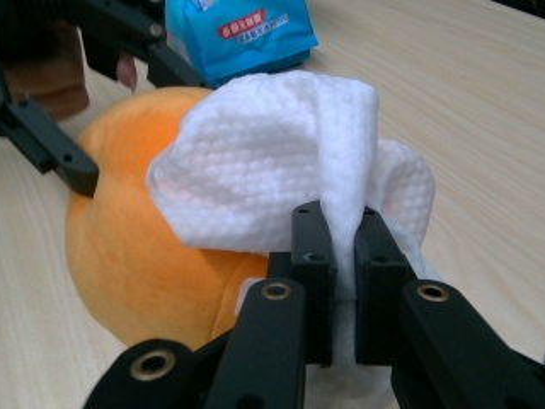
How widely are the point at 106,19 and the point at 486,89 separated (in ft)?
1.02

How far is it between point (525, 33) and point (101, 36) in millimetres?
435

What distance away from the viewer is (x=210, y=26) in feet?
1.01

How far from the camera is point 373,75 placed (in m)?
0.35

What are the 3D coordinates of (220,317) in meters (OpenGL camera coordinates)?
(-0.014, -0.031, -0.102)

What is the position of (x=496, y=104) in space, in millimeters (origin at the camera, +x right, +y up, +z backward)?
(195, 87, -309)

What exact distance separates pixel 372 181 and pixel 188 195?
0.05 metres

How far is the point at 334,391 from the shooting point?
8.3 centimetres

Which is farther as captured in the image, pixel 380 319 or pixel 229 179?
pixel 229 179

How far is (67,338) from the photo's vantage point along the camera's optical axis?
198mm

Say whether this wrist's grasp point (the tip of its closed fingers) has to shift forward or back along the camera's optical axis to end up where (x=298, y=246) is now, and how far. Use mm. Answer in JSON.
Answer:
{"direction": "back", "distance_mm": 32}

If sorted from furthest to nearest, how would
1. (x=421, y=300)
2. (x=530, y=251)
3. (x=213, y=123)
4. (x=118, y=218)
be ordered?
(x=530, y=251) → (x=118, y=218) → (x=213, y=123) → (x=421, y=300)

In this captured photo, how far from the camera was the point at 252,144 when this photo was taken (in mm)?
98

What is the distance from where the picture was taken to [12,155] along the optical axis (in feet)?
0.97

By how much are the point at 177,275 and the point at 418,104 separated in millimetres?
282

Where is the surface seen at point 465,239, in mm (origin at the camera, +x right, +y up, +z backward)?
(120, -22, -222)

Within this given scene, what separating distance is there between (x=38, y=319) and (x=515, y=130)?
0.35 metres

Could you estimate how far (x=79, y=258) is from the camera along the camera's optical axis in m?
0.14

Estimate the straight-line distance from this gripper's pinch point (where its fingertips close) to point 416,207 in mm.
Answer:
35

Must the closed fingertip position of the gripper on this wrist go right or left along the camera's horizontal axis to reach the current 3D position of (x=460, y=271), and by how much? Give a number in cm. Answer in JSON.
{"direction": "right", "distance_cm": 9.3}

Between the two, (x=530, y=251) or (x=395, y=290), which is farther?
(x=530, y=251)

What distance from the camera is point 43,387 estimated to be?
0.599ft

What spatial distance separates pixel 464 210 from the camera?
0.776 feet

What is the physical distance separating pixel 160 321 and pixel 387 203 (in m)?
0.08

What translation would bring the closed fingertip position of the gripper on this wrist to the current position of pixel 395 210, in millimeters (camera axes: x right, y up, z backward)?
(25, 5, -8)

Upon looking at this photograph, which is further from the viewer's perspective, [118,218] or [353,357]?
[118,218]

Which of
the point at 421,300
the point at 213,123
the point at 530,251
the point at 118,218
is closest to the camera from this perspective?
the point at 421,300
